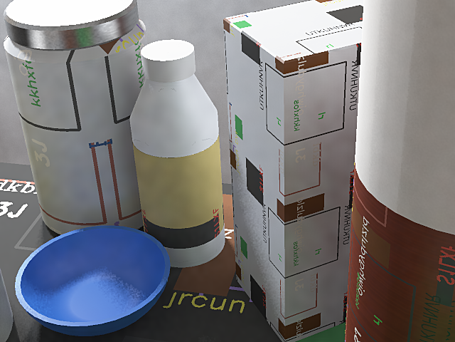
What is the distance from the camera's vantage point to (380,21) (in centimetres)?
21.8

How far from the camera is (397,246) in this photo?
245 mm

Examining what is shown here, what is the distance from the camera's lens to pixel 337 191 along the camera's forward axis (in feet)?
1.188

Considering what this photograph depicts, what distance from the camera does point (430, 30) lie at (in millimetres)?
201

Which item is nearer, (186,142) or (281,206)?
(281,206)

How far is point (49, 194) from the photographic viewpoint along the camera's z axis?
47.3 cm

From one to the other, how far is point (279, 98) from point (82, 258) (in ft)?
0.636

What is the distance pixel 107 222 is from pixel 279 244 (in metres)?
0.149

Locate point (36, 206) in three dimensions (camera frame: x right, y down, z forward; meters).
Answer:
(-0.138, 0.026, 0.528)

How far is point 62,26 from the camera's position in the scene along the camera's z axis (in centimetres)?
40.8

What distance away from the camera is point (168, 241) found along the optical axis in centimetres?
45.3

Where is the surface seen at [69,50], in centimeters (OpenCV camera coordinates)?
(-9.0, -6.8, 41.6)

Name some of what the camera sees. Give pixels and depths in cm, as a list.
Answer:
- jar [79,106]: 43.0 cm
- bottle [178,156]: 41.9 cm

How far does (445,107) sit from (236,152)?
0.192 metres

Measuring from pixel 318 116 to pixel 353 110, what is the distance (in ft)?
0.062

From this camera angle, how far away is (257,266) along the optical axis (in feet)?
1.342

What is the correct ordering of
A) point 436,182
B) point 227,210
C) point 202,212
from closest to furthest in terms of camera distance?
point 436,182, point 202,212, point 227,210

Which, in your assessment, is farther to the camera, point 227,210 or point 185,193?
point 227,210
